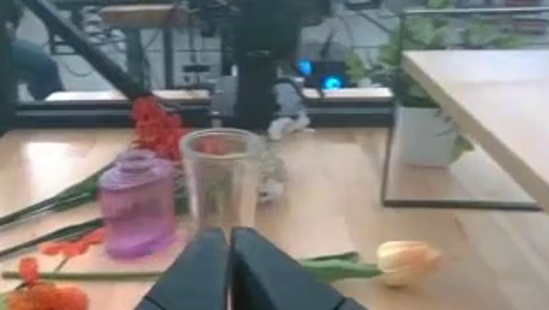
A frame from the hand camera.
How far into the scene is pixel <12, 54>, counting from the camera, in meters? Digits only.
0.708

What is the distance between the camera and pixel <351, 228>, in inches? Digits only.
20.0

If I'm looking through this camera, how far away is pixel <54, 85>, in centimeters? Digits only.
79.1

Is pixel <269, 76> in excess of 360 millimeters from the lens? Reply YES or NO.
YES

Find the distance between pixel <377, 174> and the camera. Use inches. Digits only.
24.3

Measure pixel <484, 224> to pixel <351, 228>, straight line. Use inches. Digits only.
4.5

